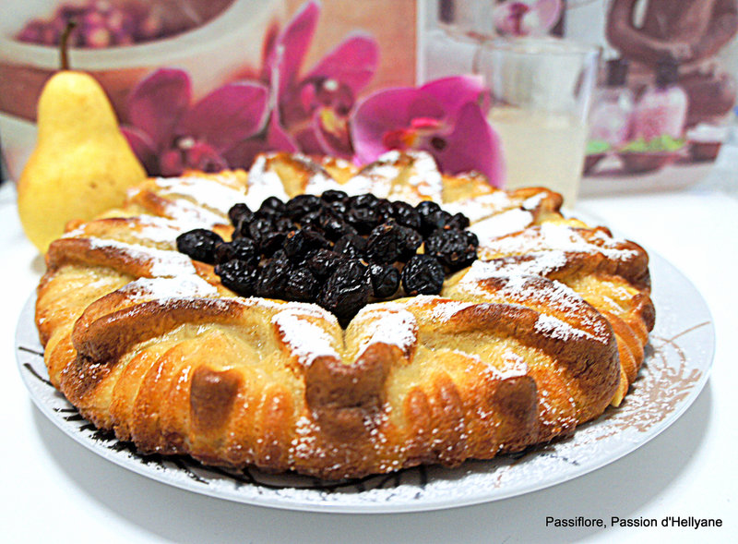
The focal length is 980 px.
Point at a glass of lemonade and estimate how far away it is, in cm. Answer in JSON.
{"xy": [540, 108], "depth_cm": 60.4}
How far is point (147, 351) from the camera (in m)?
0.372
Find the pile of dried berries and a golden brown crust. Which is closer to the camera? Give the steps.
Pile of dried berries: pixel (335, 248), depth ≈ 41.4 cm
Golden brown crust: pixel (322, 371), depth ≈ 34.5 cm
Comparison: 34.5 < 41.4
Closer to the camera: golden brown crust
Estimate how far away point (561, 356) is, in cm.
37.0
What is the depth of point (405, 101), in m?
0.653
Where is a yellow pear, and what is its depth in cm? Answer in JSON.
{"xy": [73, 159], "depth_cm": 52.8}
